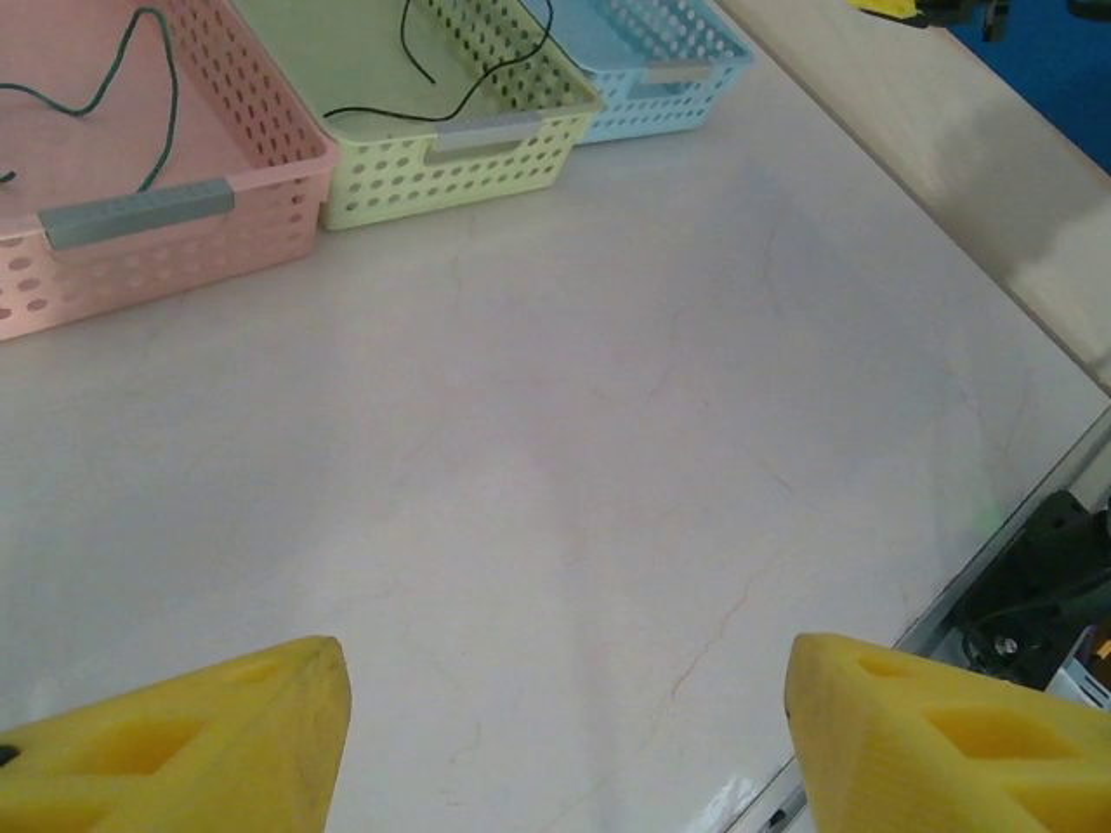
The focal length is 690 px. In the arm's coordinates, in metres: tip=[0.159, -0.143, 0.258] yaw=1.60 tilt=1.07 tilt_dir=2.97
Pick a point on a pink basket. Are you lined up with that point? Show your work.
Pink basket: at (91, 247)
Where the gripper would land if lowered straight down: (369, 804)
Gap right in the image ≈ -0.164 m
Gap up in the image ≈ 0.216 m
Image right, in the arm's axes = (cos(yaw), sin(yaw)) = (cos(1.60), sin(1.60)) = (-0.029, 1.000)
Image up, in the arm's axes = (-sin(yaw), cos(yaw)) = (-1.000, -0.029)
Move = gap right · image right + gap up · image up = -0.164 · (-0.029, 1.000) + 0.216 · (-1.000, -0.029) = (-0.211, -0.170) m
New position = tip + move = (0.159, -0.143) + (-0.211, -0.170) = (-0.052, -0.313) m
Length of the move = √((-0.211)² + (-0.170)²) = 0.271 m
Lined up (within 0.02 m)? 0.271 ≥ 0.02, so no
